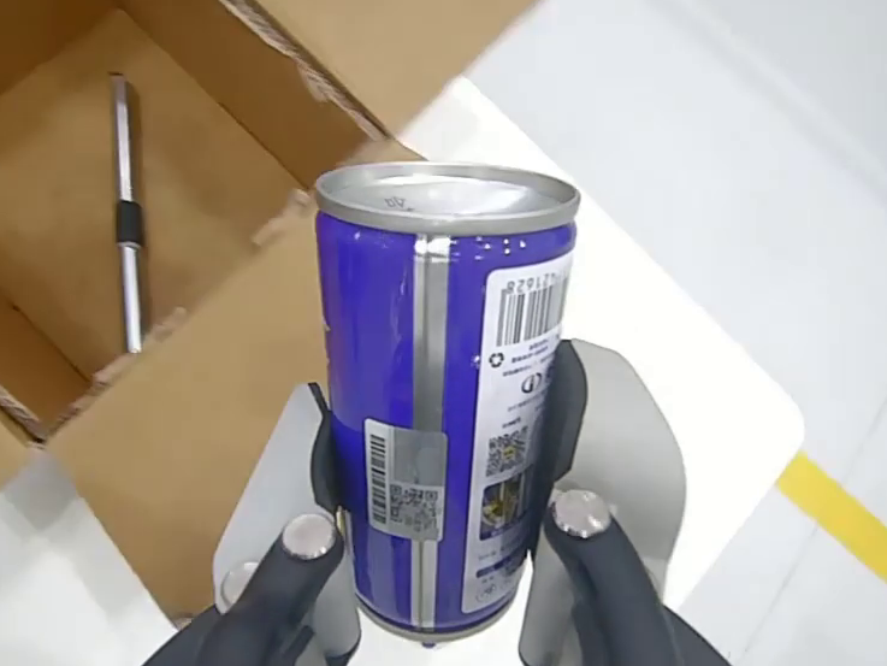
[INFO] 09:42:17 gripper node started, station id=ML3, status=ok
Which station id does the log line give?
Station ML3
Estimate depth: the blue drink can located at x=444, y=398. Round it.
9 cm
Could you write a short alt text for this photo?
A gripper holds a blue and silver can beside an open cardboard box.
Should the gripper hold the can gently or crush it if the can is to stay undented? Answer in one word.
Gently
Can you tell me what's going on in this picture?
A two-fingered gripper is holding a metal can above a white surface, next to an open cardboard box with a slim silver rod inside.
